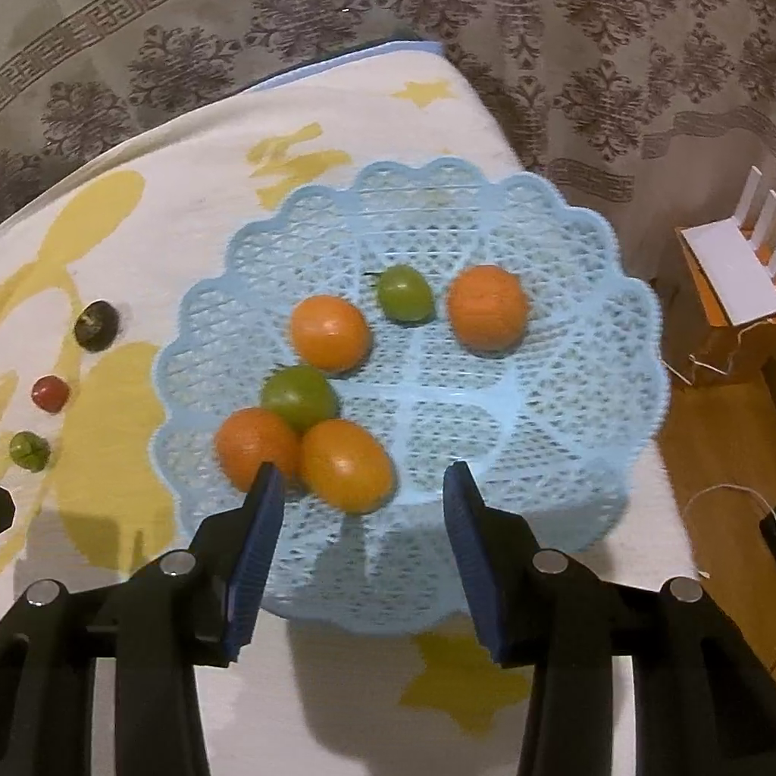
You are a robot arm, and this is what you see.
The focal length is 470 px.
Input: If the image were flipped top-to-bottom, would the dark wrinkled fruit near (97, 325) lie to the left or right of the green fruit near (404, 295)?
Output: Left
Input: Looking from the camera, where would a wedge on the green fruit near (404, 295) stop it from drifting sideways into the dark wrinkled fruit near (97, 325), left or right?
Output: Left
